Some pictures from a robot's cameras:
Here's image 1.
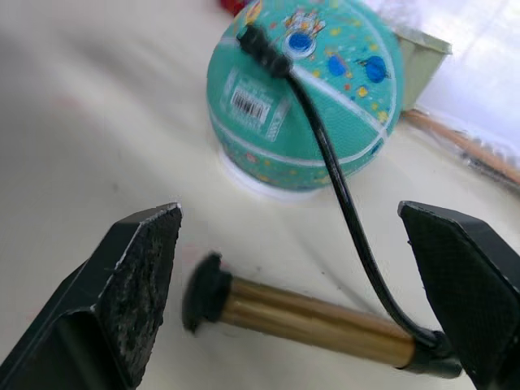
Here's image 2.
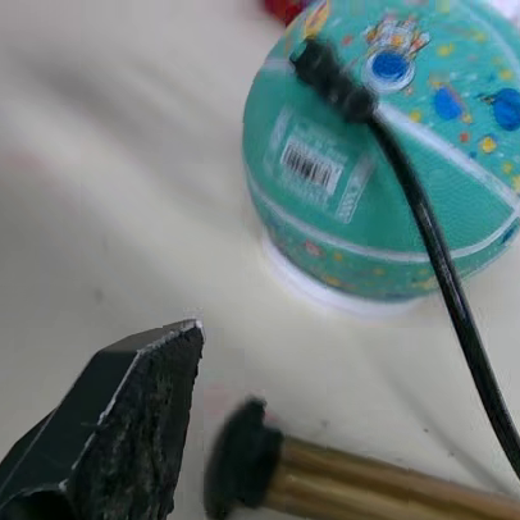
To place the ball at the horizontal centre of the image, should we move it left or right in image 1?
left
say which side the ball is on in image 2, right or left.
right
